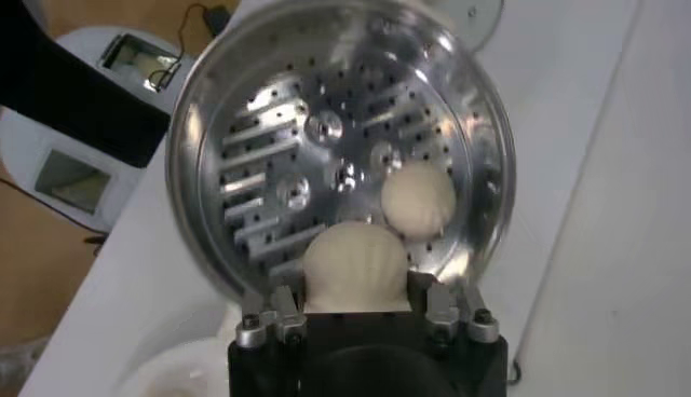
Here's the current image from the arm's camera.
Along the optical axis, what's the offset from the spot at pixel (212, 197) to the spot at pixel (571, 206) in centimeters?
21.7
Please tell me the depth of the held baozi at (355, 265) as seen from the camera. (in centimeters)
22.7
the spot at pixel (326, 127) vs the spot at pixel (669, 195), which is further away
spot at pixel (669, 195)
How far does the camera sit from the perforated tray at (292, 163) in centimeters?
36.4
